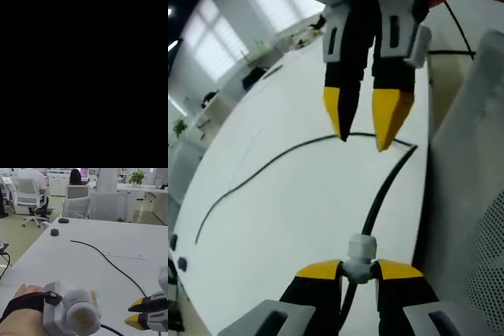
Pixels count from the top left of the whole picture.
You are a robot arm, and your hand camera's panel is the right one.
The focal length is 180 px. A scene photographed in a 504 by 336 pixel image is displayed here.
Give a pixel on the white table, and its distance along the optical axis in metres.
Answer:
(296,213), 0.352 metres

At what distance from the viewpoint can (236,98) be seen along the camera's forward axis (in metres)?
1.362

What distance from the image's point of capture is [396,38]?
8.8 cm

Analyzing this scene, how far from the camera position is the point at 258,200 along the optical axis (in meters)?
0.425

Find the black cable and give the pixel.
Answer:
[381,190]

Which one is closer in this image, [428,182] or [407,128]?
[428,182]

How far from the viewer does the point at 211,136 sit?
3.338 meters

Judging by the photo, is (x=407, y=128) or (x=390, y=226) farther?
(x=407, y=128)

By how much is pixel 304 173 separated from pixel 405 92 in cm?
32.4

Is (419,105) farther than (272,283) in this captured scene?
Yes

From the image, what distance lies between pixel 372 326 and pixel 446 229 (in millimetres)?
179

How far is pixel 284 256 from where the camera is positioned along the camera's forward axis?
0.310m

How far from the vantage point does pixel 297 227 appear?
1.086 ft

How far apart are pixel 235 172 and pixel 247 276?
35.8 centimetres

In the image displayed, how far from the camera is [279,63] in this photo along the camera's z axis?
3.900 feet

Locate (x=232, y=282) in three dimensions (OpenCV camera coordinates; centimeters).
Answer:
(-26.7, 27.2, 33.0)

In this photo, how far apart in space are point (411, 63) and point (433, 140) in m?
0.239

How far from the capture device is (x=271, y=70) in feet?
3.817

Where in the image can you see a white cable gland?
[361, 257]

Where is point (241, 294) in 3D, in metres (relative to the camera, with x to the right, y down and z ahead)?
(-0.231, 0.282, 0.302)
